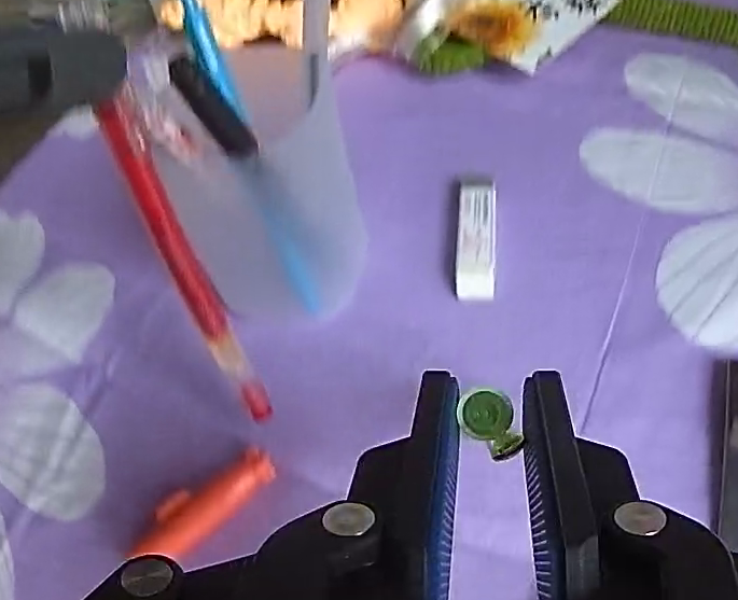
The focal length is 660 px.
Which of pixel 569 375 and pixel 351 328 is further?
pixel 351 328

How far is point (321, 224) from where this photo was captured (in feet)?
0.813

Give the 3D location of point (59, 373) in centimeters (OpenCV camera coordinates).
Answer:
(-14.8, 3.7, 29.1)

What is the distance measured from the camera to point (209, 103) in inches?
7.19

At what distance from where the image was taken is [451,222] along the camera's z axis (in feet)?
0.992

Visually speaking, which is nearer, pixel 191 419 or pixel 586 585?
pixel 586 585

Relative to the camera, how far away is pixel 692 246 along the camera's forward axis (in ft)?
0.877

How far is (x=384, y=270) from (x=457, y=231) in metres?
0.039

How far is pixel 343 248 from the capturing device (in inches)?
10.57

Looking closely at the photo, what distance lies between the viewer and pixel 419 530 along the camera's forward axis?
82 millimetres

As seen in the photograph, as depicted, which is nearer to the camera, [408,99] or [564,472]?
[564,472]

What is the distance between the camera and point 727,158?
292 millimetres

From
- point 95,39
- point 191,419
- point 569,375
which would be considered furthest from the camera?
point 191,419

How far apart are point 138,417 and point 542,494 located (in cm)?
22.0

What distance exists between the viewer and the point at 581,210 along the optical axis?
292mm

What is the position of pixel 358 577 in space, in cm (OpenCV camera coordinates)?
(-0.2, 3.5, 7.9)

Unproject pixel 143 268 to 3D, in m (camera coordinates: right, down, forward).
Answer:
(-0.114, -0.013, 0.321)

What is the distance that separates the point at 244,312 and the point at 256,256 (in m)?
0.044

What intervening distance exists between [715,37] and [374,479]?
0.373 meters

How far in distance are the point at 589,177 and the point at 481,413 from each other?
0.220m

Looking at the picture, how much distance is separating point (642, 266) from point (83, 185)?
1.033ft

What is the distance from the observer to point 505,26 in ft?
1.142

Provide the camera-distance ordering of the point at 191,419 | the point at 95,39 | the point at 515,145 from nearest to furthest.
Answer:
the point at 95,39 < the point at 191,419 < the point at 515,145
